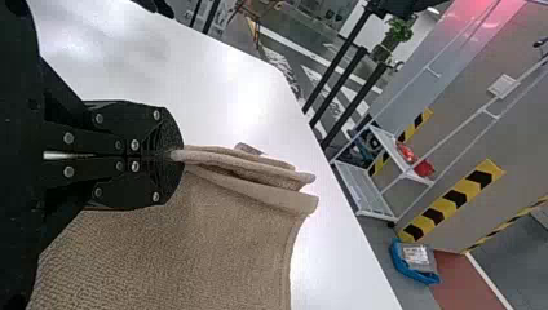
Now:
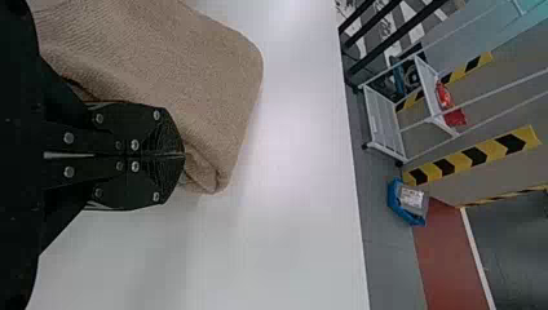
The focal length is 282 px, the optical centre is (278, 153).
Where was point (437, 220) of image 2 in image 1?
[449, 272]
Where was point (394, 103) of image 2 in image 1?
[366, 169]
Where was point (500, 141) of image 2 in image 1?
[471, 179]
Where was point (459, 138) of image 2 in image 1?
[435, 186]
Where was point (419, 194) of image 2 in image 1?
[421, 249]
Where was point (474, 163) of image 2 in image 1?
[458, 205]
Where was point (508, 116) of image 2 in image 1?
[467, 156]
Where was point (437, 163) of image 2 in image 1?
[425, 214]
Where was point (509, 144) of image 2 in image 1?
[479, 179]
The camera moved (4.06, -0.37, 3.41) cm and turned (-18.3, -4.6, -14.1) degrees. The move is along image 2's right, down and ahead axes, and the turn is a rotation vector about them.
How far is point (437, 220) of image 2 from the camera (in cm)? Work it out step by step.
Same point in image 1: (449, 272)
Lens distortion: small
Without the rotation = (449, 272) rotated by (18.3, 4.6, 14.1) degrees = (440, 217)
Shift in x = 440 - 437 = 3 px, too small to triangulate
Estimated depth ≈ 218.2 cm
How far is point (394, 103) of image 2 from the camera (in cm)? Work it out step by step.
Same point in image 1: (366, 169)
Lens distortion: small
Without the rotation = (366, 169) rotated by (18.3, 4.6, 14.1) degrees = (398, 103)
Shift in x = 398 - 394 = 4 px, too small to triangulate
Estimated depth ≈ 234.8 cm
